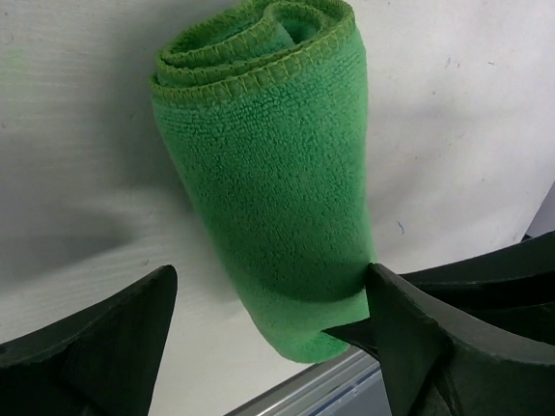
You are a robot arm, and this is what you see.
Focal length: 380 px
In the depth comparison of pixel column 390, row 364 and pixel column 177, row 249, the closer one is pixel column 390, row 364.
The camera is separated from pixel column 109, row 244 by 16 cm.
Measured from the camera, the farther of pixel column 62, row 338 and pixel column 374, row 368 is pixel column 374, row 368.
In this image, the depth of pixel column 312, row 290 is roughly 14 cm.
